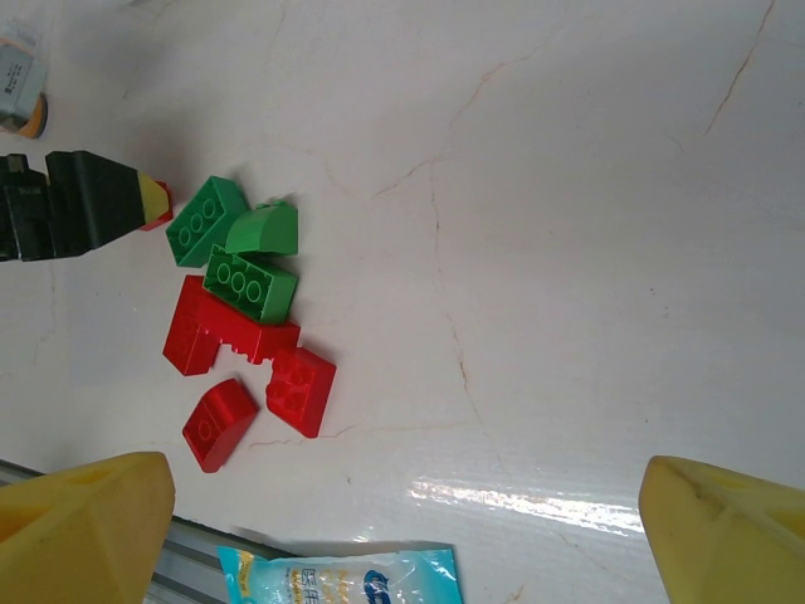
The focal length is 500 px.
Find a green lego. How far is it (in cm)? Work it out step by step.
Pixel: (267, 229)
Opposite edges: (232, 227), (297, 227)
Apparent size = 297 - 232 = 65 px
True size ≈ 3.9 cm
Depth = focal length * true size / apparent size = 500 * 3.9 / 65 = 30.0 cm
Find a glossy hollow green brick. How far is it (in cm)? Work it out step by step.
Pixel: (203, 225)
Opposite edges: (174, 259), (237, 185)
Apparent size = sqrt((237 - 174)^2 + (259 - 185)^2) = 97 px
True size ≈ 7.0 cm
Depth = focal length * true size / apparent size = 500 * 7.0 / 97 = 36.1 cm
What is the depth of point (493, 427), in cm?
23.6
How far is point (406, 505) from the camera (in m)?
0.26
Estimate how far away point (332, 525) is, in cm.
29.2
